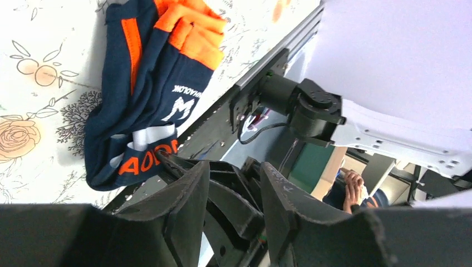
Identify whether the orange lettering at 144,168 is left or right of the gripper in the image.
Left

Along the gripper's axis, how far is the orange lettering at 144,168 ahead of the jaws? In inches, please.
1.1 inches

